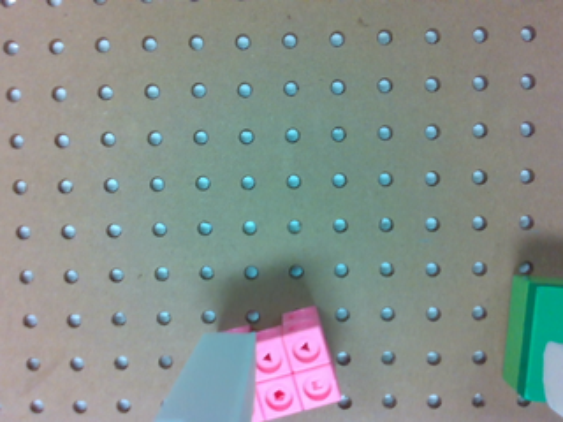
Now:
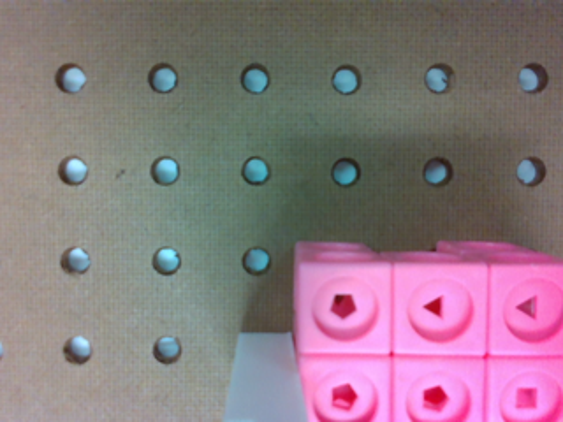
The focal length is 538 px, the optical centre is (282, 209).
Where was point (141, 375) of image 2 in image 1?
[153, 374]
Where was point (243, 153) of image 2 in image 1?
[200, 264]
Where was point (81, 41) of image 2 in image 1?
[118, 212]
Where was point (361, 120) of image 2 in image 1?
[257, 247]
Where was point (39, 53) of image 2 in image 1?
[98, 219]
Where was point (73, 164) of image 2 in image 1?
[115, 271]
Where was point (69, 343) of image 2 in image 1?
[116, 360]
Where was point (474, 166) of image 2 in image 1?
[313, 268]
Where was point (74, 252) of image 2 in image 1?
[117, 314]
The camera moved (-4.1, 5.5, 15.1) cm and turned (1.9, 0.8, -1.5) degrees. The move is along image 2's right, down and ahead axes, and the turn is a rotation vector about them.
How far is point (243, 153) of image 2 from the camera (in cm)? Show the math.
Match in image 1: (200, 264)
Lens distortion: small
Without the rotation = (200, 264) rotated by (-1.9, -0.8, 1.5) degrees = (190, 280)
Parallax in y = 280 − 153 = 127 px
Pixels from centre = 280 − 209 = 71 px
Depth = (focal length × move down − pixels from centre × move ahead) / parallax = (538 × 5.5 − 71 × 15.1) / 127 = (2959 − 1072.1) / 127 = 1886.9 / 127 = 14.9 cm
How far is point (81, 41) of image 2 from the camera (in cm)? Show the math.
Match in image 1: (118, 212)
Lens distortion: small
Without the rotation = (118, 212) rotated by (-1.9, -0.8, 1.5) degrees = (109, 225)
Parallax in y = 225 − 41 = 184 px
Pixels from centre = 225 − 209 = 16 px
Depth = (focal length × move down − pixels from centre × move ahead) / parallax = (538 × 5.5 − 16 × 15.1) / 184 = (2959 − 241.6) / 184 = 2717.4 / 184 = 14.8 cm
